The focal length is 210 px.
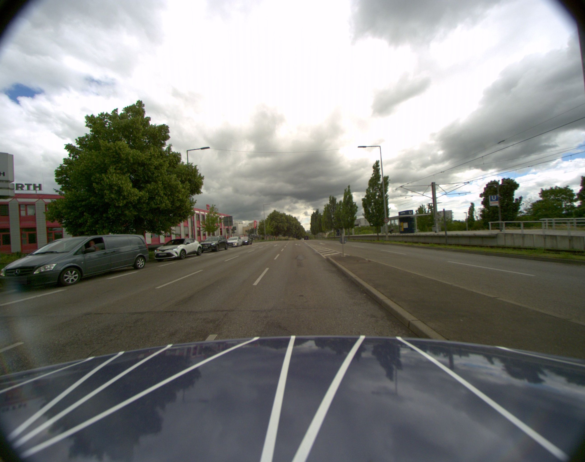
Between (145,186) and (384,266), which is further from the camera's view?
(145,186)

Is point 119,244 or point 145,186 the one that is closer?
point 119,244

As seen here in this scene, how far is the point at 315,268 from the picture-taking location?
30.5 feet

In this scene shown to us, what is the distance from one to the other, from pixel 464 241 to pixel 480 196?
33.3m

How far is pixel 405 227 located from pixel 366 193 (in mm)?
10080

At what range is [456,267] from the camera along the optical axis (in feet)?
27.8

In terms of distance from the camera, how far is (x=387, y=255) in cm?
1325

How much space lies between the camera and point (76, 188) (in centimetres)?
1332

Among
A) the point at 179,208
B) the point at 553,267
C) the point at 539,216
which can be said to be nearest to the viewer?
the point at 553,267

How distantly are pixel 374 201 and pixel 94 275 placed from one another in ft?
84.2

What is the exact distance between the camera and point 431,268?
8431 mm

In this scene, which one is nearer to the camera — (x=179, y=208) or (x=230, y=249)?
(x=179, y=208)

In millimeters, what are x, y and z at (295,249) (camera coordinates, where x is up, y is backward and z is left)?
(-1615, -20473, -152)

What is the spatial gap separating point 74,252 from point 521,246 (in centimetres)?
2601

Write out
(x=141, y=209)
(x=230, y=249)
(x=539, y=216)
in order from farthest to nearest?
(x=539, y=216), (x=230, y=249), (x=141, y=209)

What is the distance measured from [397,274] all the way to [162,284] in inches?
323

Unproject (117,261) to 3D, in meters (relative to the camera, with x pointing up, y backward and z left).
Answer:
(-1.25, -9.24, 7.93)

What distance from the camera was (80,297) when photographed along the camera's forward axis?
611 cm

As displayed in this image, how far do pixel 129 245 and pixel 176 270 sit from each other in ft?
8.38

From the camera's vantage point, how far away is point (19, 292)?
674 centimetres

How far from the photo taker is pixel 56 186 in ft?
48.4

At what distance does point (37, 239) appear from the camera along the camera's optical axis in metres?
26.3

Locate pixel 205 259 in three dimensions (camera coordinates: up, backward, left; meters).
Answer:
(-1.85, -14.42, 6.19)
